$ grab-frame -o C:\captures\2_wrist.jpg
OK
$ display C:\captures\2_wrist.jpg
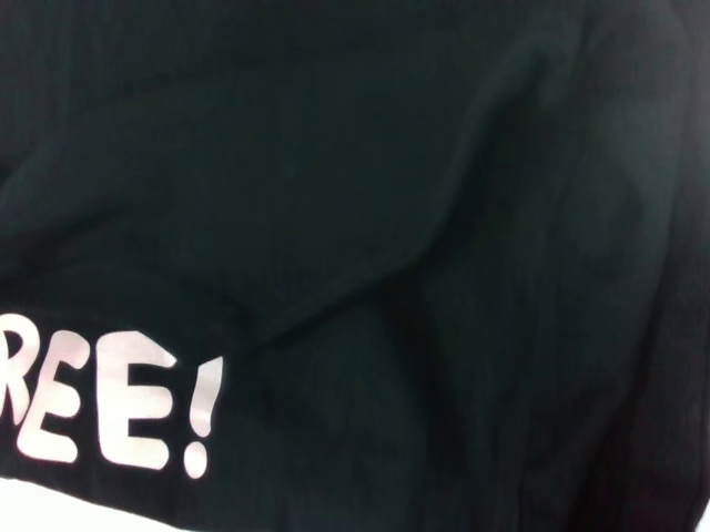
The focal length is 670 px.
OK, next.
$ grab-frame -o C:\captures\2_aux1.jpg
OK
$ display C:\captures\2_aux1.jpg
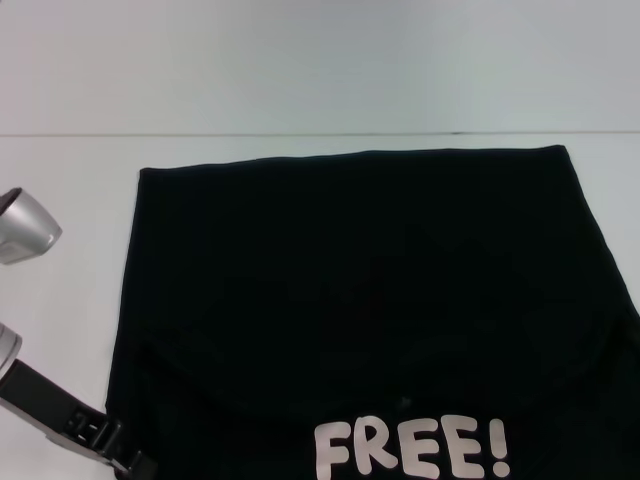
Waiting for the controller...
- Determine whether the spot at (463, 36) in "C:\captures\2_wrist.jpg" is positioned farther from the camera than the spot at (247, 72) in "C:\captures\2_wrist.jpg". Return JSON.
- {"estimate": false}
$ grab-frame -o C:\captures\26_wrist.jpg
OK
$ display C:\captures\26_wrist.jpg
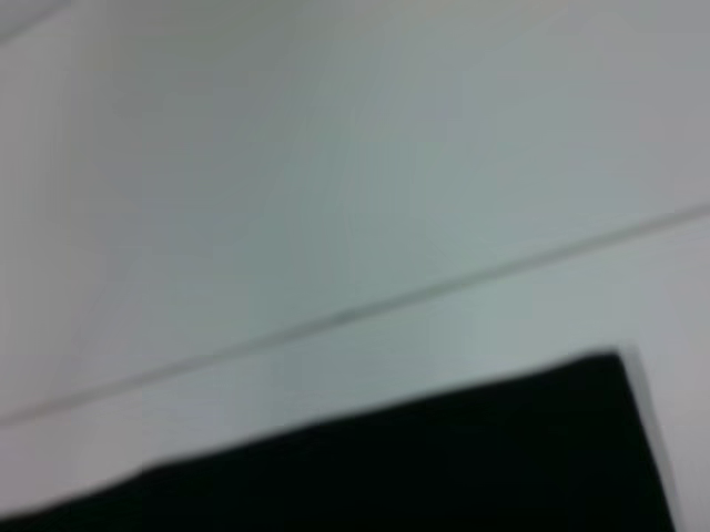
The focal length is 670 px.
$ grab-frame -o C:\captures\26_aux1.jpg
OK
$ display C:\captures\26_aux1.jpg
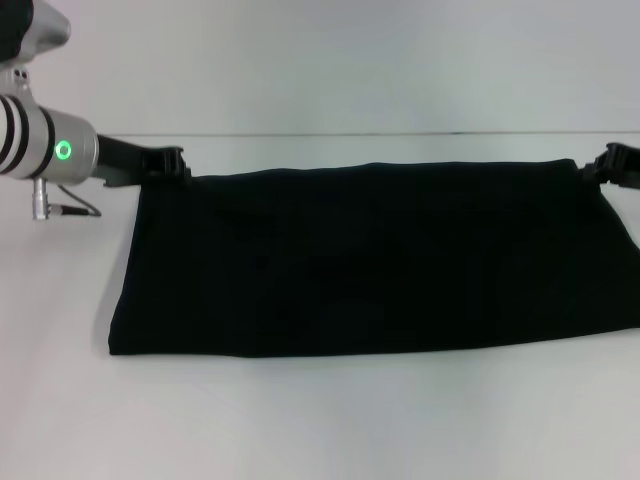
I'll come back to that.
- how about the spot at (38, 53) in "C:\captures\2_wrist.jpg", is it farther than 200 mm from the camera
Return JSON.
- {"estimate": true}
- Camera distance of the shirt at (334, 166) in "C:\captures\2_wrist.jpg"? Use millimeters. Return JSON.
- {"estimate_mm": 243}
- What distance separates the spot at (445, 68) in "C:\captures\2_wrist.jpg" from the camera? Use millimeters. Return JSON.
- {"estimate_mm": 224}
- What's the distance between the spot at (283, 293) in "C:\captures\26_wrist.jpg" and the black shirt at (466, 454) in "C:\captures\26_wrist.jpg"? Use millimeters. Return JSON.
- {"estimate_mm": 152}
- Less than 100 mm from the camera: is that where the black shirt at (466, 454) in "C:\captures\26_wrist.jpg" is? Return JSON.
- {"estimate": false}
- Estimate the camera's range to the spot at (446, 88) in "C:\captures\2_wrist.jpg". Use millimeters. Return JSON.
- {"estimate_mm": 224}
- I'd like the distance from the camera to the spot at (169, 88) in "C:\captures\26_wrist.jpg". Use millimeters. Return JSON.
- {"estimate_mm": 610}
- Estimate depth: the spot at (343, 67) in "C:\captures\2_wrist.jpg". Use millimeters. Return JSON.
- {"estimate_mm": 241}
